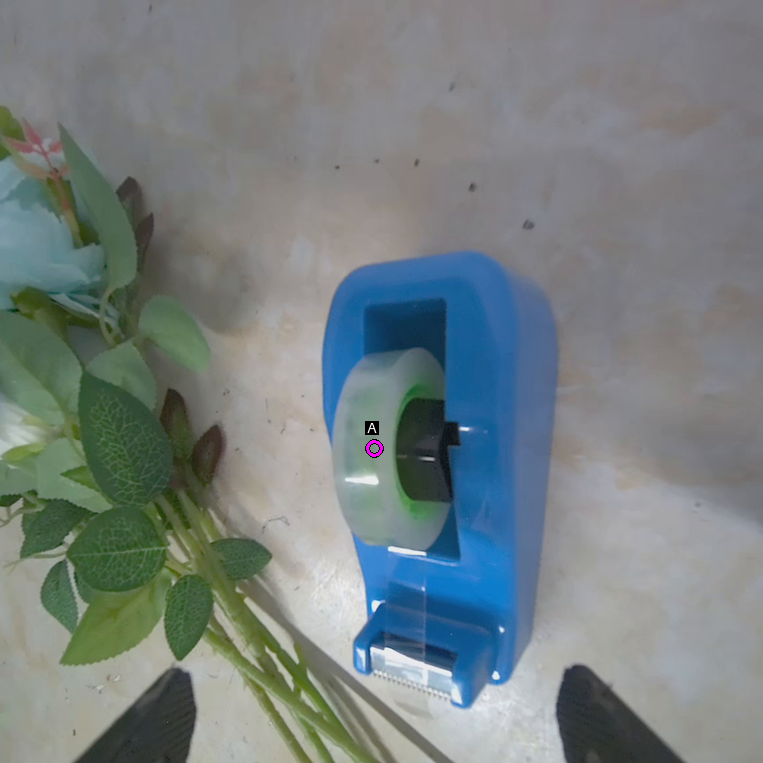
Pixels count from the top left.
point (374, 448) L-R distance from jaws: Left by 0.2 centimetres
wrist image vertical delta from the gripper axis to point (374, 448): Up by 3.7 centimetres
